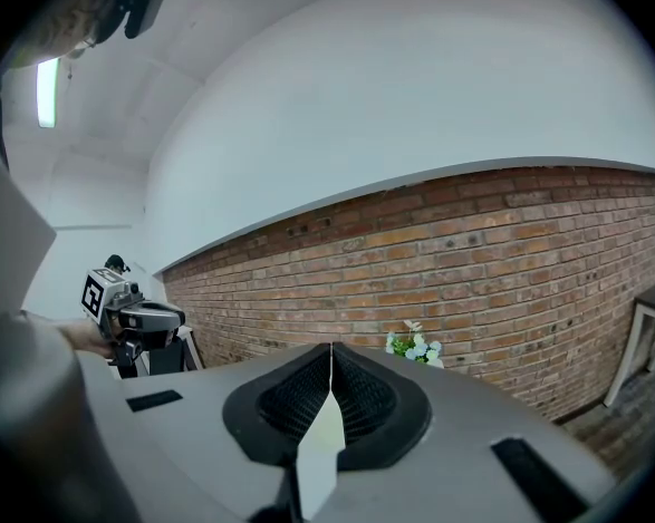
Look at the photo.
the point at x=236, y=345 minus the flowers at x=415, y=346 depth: 63 centimetres
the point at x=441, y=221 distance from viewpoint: 53 centimetres
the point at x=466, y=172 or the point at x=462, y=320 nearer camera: the point at x=466, y=172
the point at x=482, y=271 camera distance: 48 centimetres
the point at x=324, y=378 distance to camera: 9 centimetres
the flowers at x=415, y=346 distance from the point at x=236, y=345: 121 centimetres
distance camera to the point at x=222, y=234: 79 centimetres
